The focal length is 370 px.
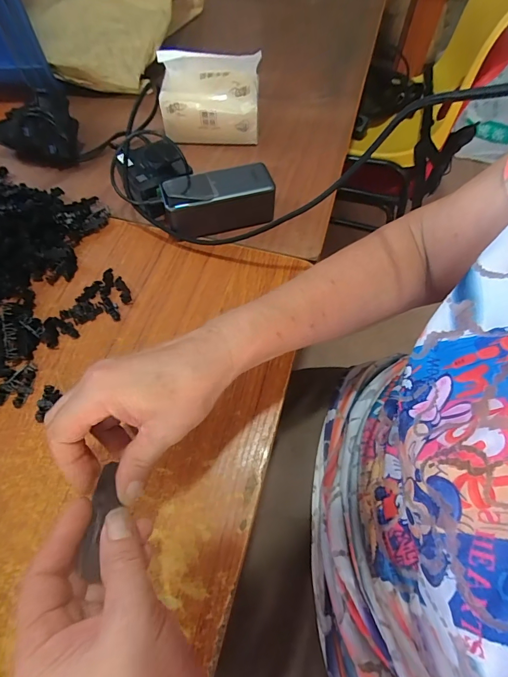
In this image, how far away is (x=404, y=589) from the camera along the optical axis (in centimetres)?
25.0

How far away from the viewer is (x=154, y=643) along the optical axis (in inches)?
7.08

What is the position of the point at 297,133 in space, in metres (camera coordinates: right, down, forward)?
(0.067, -0.311, 0.559)

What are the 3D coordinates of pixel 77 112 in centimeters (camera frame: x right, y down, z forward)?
(-27.6, -35.3, 57.5)

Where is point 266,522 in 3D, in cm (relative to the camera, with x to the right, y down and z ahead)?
(1.3, 20.1, 40.2)

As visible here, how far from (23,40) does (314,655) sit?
83.5 centimetres

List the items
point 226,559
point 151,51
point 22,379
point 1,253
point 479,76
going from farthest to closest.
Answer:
point 479,76
point 151,51
point 1,253
point 22,379
point 226,559

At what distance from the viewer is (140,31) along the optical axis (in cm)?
59.5

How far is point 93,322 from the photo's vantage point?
0.397 m

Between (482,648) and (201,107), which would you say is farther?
(201,107)

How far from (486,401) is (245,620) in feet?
1.000

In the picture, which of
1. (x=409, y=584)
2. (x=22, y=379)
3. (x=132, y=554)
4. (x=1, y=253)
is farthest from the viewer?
(x=1, y=253)

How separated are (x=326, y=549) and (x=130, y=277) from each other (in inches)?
13.98

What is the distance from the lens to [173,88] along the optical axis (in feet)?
1.624

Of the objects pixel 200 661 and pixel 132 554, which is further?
pixel 200 661

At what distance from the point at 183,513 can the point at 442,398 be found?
221 mm

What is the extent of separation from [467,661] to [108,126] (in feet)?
2.391

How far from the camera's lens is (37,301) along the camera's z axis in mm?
410

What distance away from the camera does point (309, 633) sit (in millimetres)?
337

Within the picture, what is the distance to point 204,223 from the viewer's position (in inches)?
17.54

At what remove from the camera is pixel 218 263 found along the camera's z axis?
43.5 cm

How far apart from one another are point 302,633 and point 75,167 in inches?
24.19
